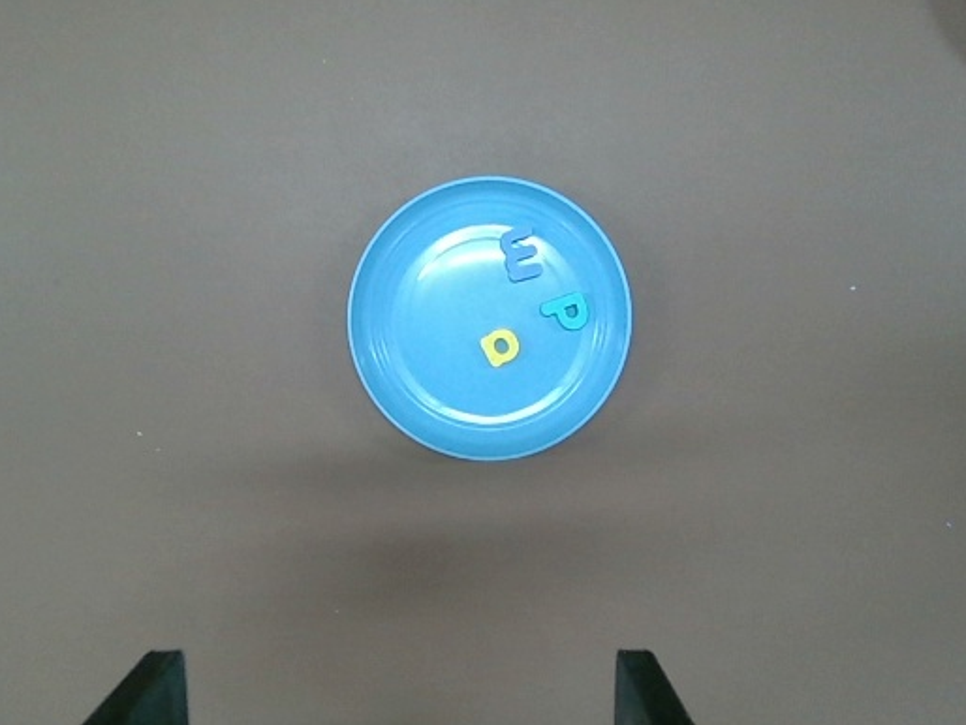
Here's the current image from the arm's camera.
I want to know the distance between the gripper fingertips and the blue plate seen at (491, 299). Close to 15.1 inches.
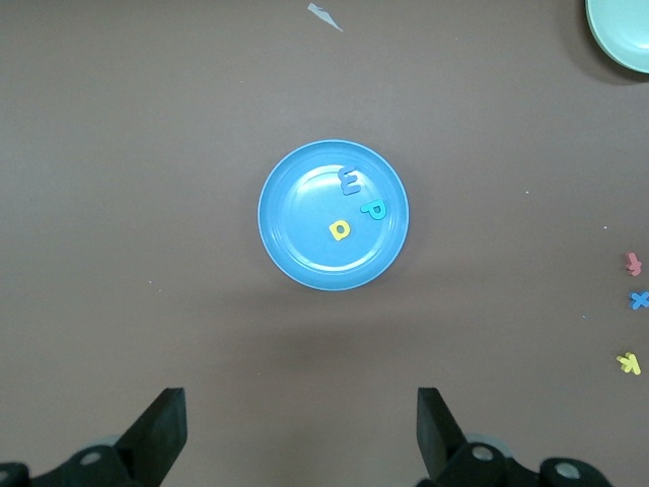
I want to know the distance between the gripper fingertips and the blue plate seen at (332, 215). Close to 15.1 inches.
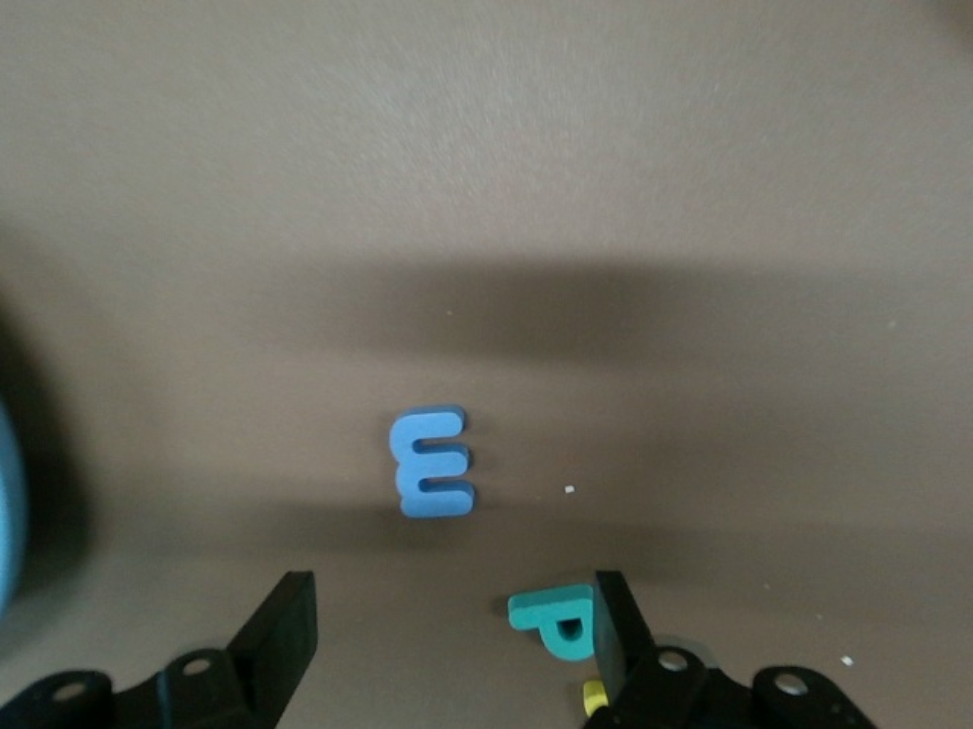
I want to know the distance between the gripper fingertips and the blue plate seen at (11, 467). Close to 5.5 inches.
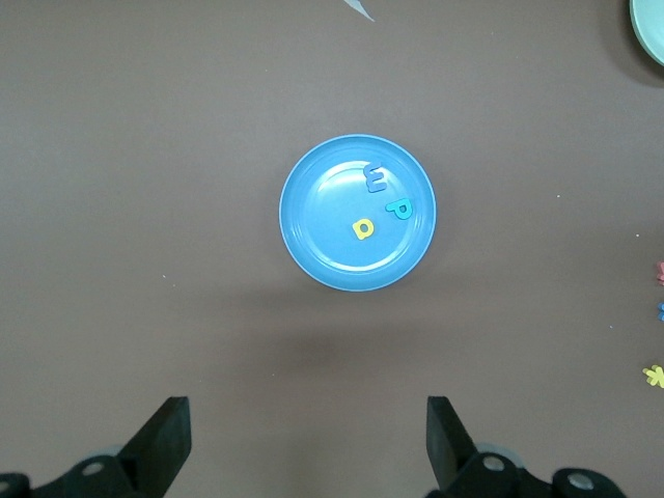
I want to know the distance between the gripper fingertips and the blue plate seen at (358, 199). Close to 15.1 inches.
